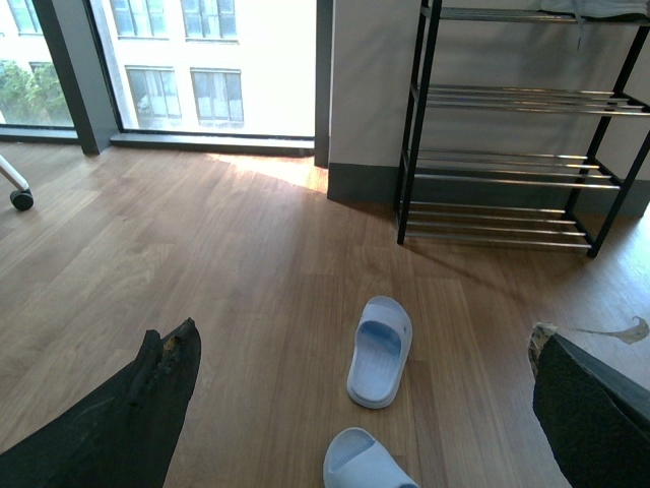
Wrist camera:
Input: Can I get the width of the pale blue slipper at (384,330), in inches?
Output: 3.7 inches
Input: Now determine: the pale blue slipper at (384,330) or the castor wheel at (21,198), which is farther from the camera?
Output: the castor wheel
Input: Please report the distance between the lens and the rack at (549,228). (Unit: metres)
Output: 1.135 metres
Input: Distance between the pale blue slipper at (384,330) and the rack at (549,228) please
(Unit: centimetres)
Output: 68.4 centimetres
